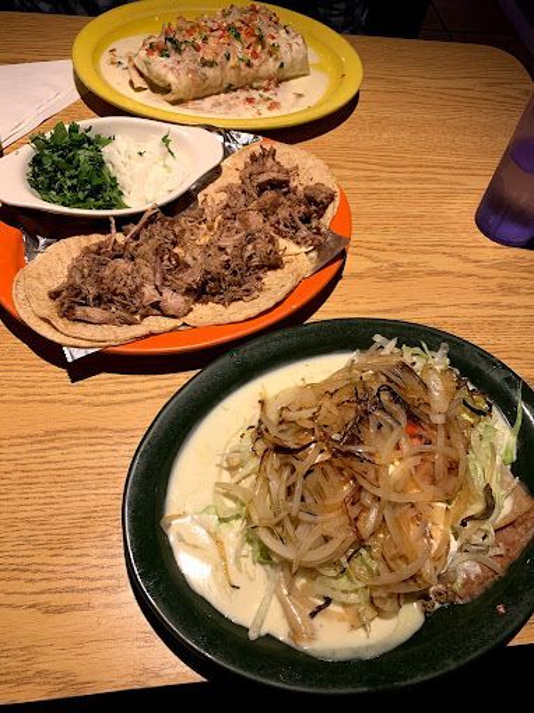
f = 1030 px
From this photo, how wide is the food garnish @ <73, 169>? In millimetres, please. 87 mm.
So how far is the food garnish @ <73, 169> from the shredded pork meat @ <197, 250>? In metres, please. 0.115 m.
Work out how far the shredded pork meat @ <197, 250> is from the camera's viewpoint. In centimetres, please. 74.8 cm.
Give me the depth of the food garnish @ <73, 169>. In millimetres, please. 767 mm.
